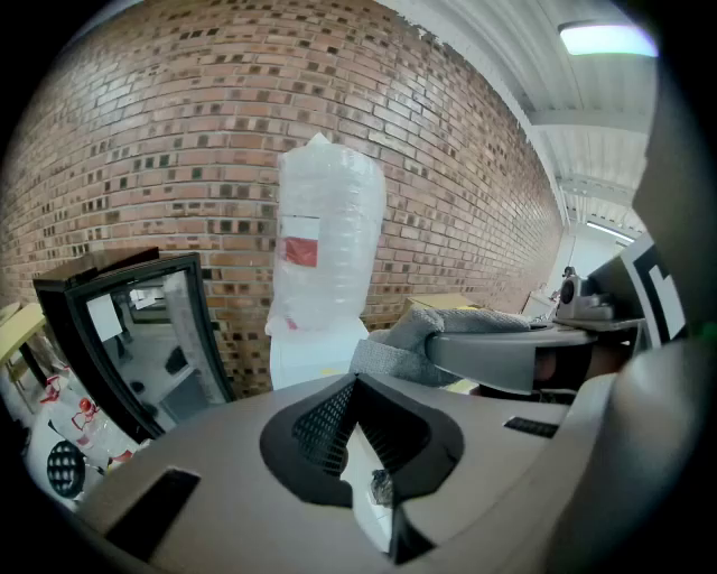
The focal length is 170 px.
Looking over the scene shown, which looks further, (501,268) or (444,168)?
(501,268)

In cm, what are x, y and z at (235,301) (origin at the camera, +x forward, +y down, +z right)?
(54.2, 6.5, -45.4)

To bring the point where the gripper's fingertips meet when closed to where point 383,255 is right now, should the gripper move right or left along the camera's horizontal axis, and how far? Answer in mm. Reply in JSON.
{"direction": "right", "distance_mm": 102}

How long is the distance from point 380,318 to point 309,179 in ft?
2.361

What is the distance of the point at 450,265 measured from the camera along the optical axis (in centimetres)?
98.9

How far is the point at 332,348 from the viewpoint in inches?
15.22

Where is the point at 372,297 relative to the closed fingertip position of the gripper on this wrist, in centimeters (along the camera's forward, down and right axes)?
(67.8, 1.3, 5.6)

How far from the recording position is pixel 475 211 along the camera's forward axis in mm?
928

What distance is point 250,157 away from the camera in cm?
43.0

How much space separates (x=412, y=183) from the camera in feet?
2.245

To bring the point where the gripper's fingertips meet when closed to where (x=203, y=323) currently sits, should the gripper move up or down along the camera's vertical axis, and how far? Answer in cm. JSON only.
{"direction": "down", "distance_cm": 9.4}

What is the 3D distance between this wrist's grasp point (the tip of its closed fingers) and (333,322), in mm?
278

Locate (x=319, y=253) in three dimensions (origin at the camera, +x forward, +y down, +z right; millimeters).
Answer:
(316, -57, -75)

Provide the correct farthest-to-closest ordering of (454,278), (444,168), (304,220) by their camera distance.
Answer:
1. (454,278)
2. (444,168)
3. (304,220)

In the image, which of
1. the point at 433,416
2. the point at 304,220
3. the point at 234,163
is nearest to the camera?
the point at 433,416

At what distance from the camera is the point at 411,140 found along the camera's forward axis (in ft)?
1.987

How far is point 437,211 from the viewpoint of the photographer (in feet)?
2.609

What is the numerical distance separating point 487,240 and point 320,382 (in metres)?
1.485

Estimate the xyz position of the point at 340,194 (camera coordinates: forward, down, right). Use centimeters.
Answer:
(29.0, -16.5, -3.5)

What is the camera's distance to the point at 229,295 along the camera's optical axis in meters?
0.528

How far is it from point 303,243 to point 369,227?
0.138m

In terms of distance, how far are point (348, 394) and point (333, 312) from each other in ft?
0.926

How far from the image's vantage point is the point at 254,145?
1.381 feet

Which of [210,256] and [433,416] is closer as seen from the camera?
[433,416]

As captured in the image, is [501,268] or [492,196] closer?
[492,196]

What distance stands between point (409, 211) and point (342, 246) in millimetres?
548

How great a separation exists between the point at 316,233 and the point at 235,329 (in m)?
0.556
